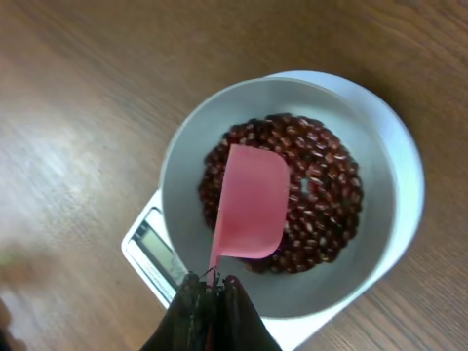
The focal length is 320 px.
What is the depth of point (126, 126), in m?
0.30
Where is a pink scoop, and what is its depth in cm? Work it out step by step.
Location: (255, 179)
Opposite edges: (244, 258), (262, 150)
Apparent size = √((262 − 244)² + (258 − 150)²) = 109 px
Physical size ≈ 4.2 cm
Distance = focal length × physical size ÷ apparent size = 320 × 4.2 ÷ 109 = 12.3 cm
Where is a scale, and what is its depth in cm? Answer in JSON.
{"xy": [147, 249], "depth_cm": 26.8}
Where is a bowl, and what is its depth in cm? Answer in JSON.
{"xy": [289, 295], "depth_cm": 17.0}
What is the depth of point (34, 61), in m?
0.35
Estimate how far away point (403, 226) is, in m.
0.18
